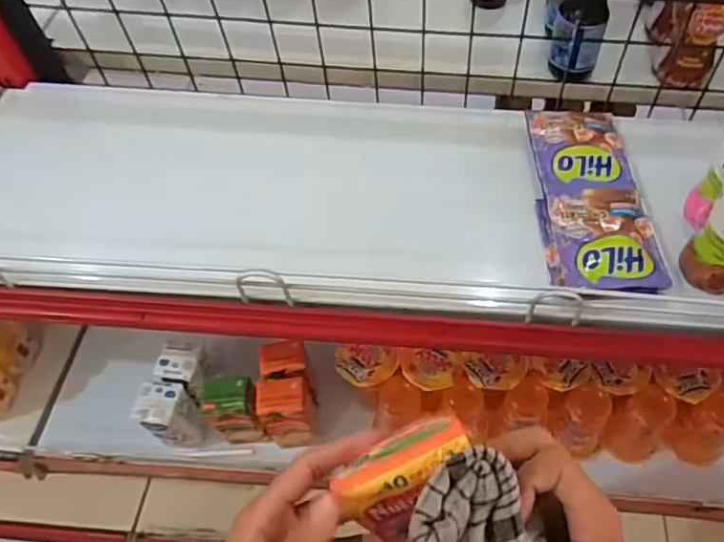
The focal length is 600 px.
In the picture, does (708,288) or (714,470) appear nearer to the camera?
(708,288)

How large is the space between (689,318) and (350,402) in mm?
430

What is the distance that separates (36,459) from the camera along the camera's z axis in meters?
0.773

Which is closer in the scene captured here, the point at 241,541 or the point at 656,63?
the point at 241,541

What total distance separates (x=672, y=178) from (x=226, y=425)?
54.4 centimetres

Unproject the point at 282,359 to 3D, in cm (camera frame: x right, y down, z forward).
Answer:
(-8.3, 9.7, 68.5)

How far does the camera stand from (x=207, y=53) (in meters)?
0.655

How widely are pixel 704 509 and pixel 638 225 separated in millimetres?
385

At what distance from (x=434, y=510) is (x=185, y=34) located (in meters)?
0.545

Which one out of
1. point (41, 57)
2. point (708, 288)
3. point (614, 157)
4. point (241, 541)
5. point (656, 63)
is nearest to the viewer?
point (241, 541)

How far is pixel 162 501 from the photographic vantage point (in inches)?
43.20

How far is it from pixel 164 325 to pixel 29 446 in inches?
13.04

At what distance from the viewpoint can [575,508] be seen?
0.313 meters

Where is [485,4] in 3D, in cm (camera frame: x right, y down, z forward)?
(15.0, -31.9, 70.0)

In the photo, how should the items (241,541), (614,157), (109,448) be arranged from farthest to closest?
(109,448), (614,157), (241,541)

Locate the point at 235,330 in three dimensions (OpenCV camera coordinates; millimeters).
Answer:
(-115, 55, 593)

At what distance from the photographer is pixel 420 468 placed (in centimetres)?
31.5

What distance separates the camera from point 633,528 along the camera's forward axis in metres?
0.989

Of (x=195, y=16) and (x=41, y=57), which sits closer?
(x=195, y=16)

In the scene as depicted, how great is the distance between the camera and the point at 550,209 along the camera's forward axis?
0.520 meters

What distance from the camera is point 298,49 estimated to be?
2.051 ft

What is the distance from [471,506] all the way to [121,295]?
0.394 meters

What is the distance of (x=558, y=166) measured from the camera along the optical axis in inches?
21.37
